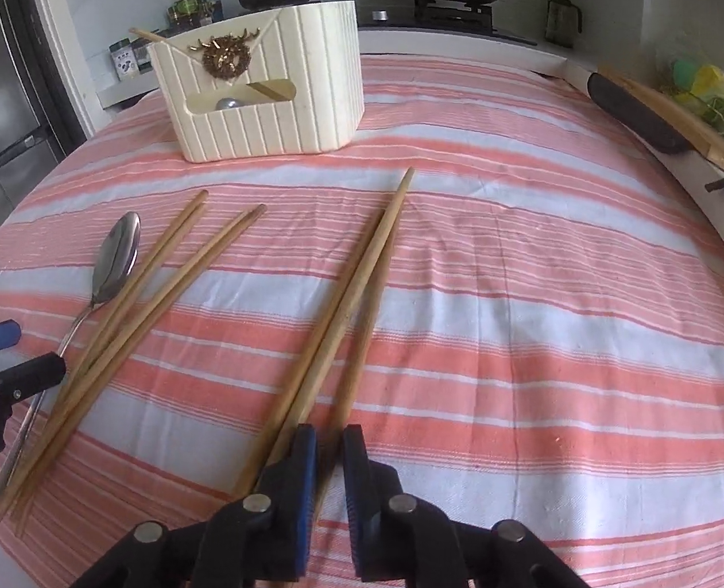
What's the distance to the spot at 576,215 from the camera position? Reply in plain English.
In this image, the depth of the spot at 576,215 is roughly 8.3 inches.
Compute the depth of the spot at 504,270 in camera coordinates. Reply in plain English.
Looking through the camera, the spot at 504,270 is about 6.9 inches away.
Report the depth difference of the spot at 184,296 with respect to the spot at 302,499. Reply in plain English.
The extra depth of the spot at 184,296 over the spot at 302,499 is 3.9 inches.
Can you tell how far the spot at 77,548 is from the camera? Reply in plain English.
The z-distance from the camera to the spot at 77,548 is 3.2 inches.
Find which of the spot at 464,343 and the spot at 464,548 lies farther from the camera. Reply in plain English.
As for the spot at 464,343 and the spot at 464,548, the farther away is the spot at 464,343.
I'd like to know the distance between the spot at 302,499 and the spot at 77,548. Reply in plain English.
The vector from the spot at 302,499 to the spot at 77,548 has a length of 4.6 inches.
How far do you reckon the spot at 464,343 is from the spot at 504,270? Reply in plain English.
Measured point to point, the spot at 464,343 and the spot at 504,270 are 2.1 inches apart.
